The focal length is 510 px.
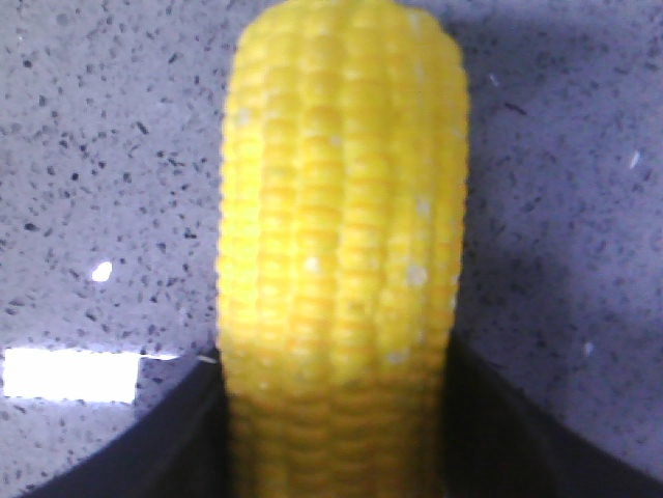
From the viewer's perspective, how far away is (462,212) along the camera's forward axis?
0.324 feet

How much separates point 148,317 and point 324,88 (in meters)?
0.080

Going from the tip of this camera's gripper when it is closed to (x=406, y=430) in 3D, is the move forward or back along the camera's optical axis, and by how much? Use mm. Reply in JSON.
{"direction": "back", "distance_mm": 25}

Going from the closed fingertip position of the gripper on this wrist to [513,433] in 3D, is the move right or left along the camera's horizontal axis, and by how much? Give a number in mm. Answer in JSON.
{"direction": "right", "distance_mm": 24}

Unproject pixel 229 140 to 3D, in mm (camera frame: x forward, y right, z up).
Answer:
(95, -18, 18)

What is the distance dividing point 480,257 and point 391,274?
0.180 feet

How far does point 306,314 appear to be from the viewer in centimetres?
8.6

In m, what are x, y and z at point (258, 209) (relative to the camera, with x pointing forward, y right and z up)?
(0.089, -0.012, 0.005)

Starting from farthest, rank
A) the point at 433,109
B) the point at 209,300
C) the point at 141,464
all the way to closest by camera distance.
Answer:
the point at 209,300 → the point at 433,109 → the point at 141,464

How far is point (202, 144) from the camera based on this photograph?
0.132 meters

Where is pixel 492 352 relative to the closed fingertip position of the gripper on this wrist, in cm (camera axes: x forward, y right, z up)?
(1.7, 4.0, 0.2)

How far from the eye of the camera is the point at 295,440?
0.289ft

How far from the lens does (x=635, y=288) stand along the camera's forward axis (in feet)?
0.442

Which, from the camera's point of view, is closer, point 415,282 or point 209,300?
point 415,282

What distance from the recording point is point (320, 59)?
0.087m

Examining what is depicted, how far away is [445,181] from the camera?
0.301 ft

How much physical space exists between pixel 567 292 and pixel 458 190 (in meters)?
0.059

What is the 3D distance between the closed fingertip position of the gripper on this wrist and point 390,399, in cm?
2.9

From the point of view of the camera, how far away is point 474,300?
13.4 cm

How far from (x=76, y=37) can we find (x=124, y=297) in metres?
0.067

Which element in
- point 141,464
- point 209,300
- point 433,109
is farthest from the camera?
point 209,300

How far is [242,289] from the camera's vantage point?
9.2 cm

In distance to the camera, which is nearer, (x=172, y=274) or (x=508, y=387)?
(x=508, y=387)

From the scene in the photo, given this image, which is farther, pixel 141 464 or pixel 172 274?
pixel 172 274

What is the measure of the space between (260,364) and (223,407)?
1.4 centimetres

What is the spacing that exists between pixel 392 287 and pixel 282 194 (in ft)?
0.081

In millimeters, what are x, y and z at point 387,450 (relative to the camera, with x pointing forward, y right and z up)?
(90, 10, -37)
